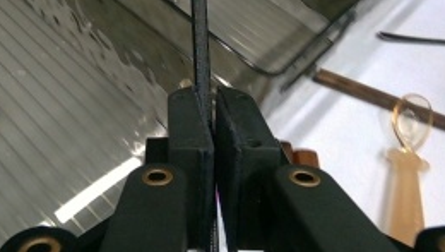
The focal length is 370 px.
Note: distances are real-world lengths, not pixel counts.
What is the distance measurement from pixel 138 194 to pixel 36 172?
0.561 ft

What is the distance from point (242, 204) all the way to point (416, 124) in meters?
0.266

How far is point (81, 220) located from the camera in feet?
0.665

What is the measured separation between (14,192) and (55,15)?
12.9 centimetres

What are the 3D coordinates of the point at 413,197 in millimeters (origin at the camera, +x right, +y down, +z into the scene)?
(117, 44, 252)

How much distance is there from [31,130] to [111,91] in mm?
59

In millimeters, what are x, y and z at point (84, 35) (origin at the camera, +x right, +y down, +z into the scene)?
(-95, -62, 242)

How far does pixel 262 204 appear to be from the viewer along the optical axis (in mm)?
81

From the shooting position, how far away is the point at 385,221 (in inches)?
10.00

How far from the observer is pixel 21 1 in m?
0.273

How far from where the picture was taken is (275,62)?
305mm

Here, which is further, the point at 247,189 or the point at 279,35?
the point at 279,35

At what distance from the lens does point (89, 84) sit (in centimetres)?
24.8

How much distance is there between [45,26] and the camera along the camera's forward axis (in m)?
0.266

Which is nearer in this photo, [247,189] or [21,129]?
[247,189]

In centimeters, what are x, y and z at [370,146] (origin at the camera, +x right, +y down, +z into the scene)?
(10.4, 1.4, 28.3)

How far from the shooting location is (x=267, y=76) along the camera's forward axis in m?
0.192

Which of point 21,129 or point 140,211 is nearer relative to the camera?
point 140,211

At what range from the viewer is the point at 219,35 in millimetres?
307

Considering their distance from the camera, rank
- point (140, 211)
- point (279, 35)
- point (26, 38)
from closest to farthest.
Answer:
point (140, 211)
point (26, 38)
point (279, 35)

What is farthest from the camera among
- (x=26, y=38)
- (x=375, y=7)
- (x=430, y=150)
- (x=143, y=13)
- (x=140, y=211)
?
(x=375, y=7)

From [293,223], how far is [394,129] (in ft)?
0.839

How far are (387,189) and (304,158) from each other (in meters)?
0.064
